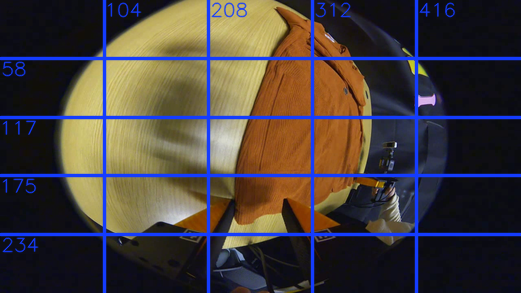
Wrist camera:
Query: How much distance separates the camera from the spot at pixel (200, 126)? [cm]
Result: 11.3 cm
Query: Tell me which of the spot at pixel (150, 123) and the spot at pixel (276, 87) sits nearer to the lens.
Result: the spot at pixel (150, 123)
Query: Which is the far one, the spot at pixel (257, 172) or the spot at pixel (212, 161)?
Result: the spot at pixel (257, 172)
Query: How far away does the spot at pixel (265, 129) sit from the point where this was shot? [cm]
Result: 14.9 cm
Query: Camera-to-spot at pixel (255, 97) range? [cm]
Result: 13.7 cm
